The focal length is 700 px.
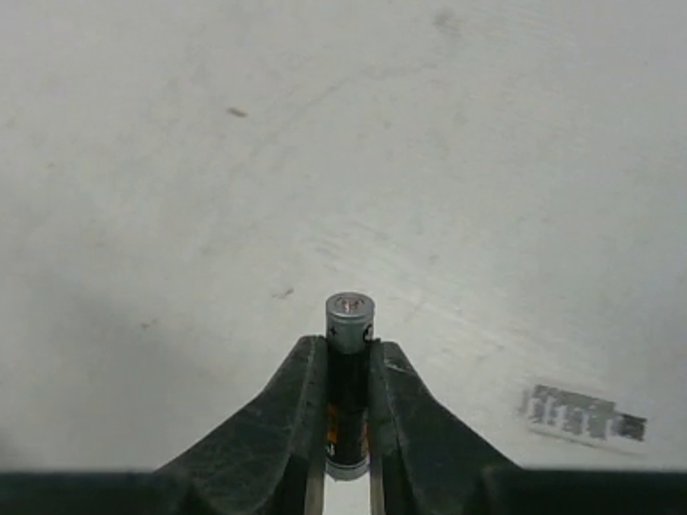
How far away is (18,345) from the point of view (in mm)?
404

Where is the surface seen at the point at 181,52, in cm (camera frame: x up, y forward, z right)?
(12.5, 42.7, -9.8)

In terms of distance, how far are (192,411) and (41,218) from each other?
0.512ft

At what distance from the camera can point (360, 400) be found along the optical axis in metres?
0.145

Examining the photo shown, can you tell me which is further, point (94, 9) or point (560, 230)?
point (94, 9)

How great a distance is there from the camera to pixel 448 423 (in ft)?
0.316

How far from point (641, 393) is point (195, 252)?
0.788ft

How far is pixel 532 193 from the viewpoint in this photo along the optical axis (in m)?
0.349

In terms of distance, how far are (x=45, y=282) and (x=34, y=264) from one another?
14 millimetres

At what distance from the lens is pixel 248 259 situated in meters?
0.380

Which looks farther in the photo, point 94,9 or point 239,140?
point 94,9

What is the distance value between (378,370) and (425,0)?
0.319 m

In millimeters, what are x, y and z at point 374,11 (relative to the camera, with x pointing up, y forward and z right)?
(140, 399, 18)

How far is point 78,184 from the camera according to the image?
42.2cm

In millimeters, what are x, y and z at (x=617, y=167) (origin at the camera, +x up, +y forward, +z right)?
(45, 341, 135)

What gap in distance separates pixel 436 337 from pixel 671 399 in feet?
0.363

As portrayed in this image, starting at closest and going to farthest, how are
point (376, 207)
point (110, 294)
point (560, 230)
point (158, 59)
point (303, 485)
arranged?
point (303, 485) → point (560, 230) → point (376, 207) → point (110, 294) → point (158, 59)

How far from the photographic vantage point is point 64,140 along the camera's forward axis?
0.433m

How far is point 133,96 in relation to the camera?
1.403ft

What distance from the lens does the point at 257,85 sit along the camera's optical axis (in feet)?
1.335

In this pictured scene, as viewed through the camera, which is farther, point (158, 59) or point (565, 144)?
point (158, 59)

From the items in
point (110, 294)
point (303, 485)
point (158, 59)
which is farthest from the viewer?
point (158, 59)

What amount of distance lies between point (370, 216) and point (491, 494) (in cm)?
33.6
